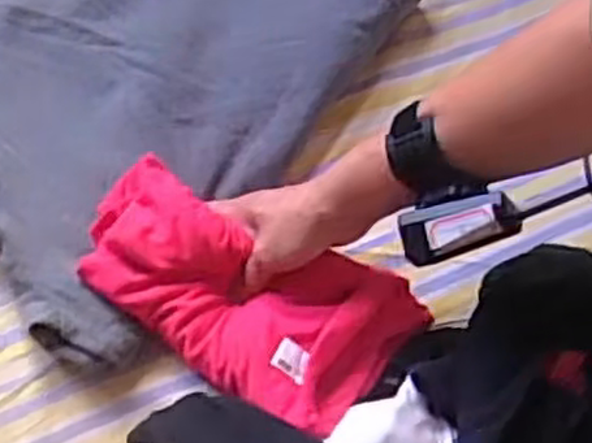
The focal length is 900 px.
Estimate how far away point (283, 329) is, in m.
0.636
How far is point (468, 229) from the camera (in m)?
0.544
